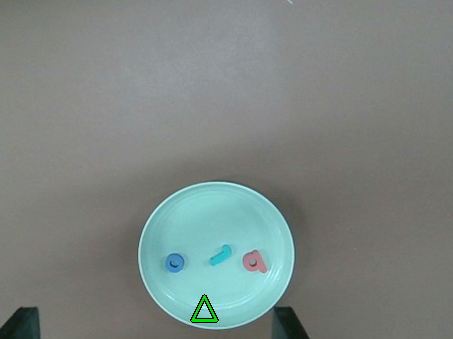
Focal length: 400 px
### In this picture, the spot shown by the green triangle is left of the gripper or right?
Right.

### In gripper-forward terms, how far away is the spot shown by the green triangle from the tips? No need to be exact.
35 cm.

